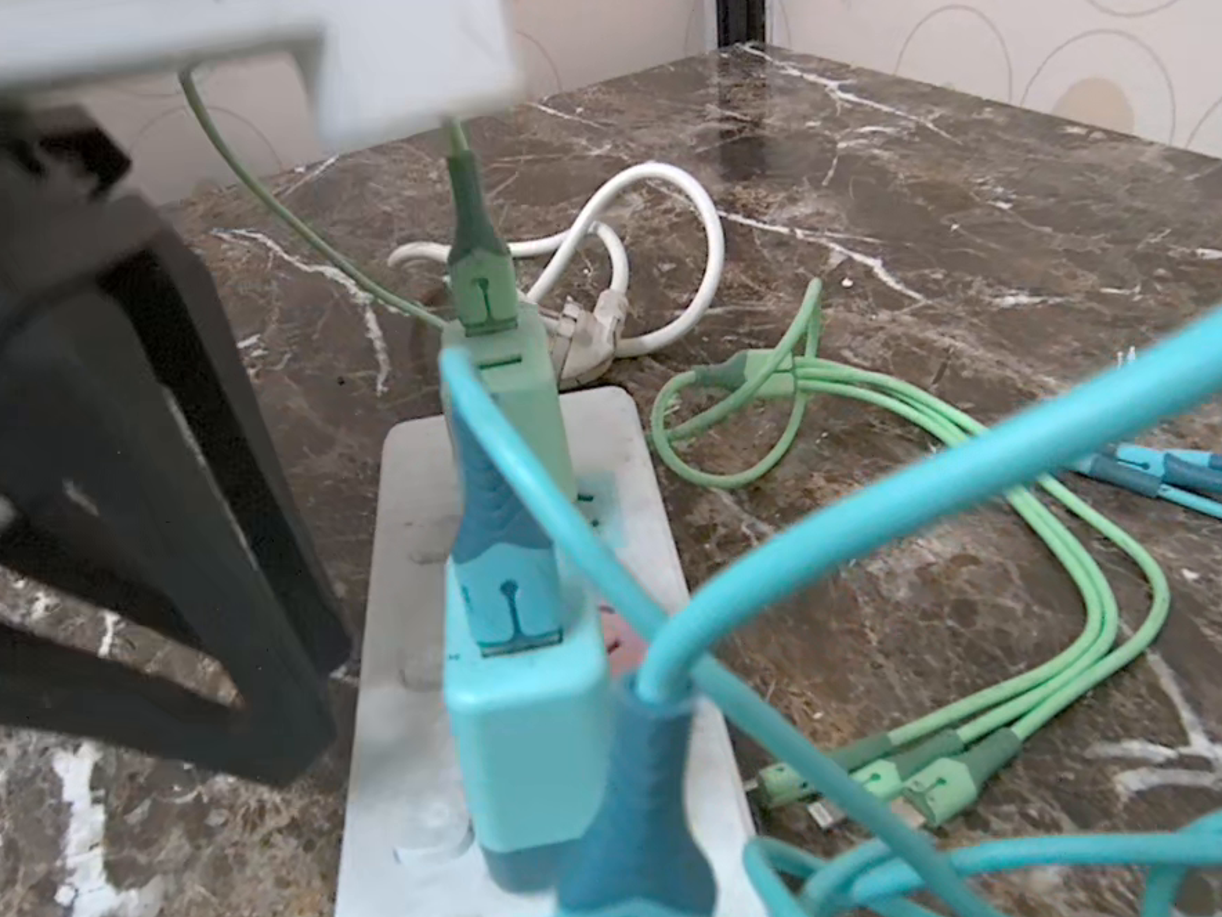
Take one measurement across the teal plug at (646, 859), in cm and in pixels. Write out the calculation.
True size ≈ 1.1 cm
Edge pixels: (575, 854), (707, 864)
Size in pixels = √((707 − 575)² + (864 − 854)²) = 132 px
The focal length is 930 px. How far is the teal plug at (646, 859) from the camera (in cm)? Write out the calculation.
Distance = focal length × true size ÷ size in pixels = 930 × 1.1 ÷ 132 = 7.8 cm
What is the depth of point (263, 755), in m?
0.160
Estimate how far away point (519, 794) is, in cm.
14.5
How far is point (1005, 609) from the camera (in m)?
0.247
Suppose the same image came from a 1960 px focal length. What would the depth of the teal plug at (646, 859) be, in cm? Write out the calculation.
Distance = focal length × true size ÷ size in pixels = 1960 × 1.1 ÷ 132 = 16.3 cm
